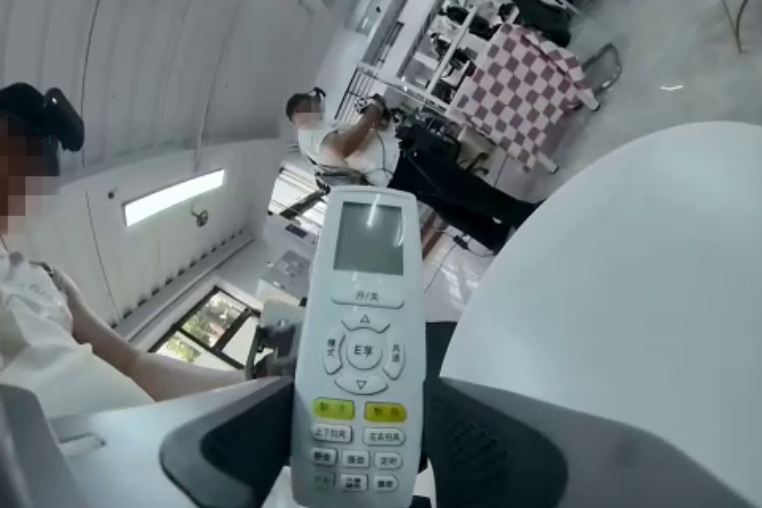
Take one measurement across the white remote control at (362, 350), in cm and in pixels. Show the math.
Actual size ≈ 5.1 cm
Endpoints: (300, 346), (424, 354)
Apparent size = √((424 − 300)² + (354 − 346)²) = 124 px
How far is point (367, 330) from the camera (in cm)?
9.5
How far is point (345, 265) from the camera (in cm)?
10.2
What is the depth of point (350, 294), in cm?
9.9
